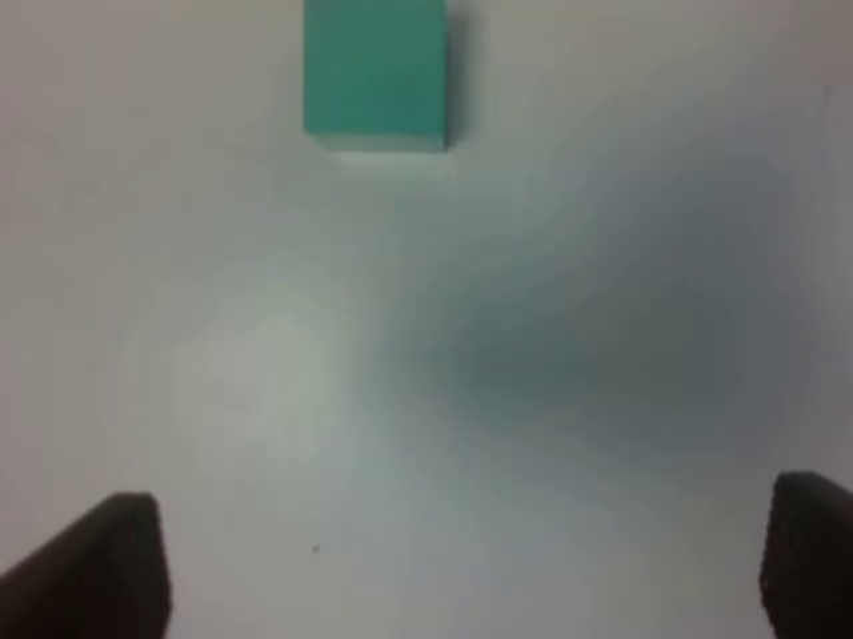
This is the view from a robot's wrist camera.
> What is the separation between the fingertips and the teal-green cube?
~153 mm
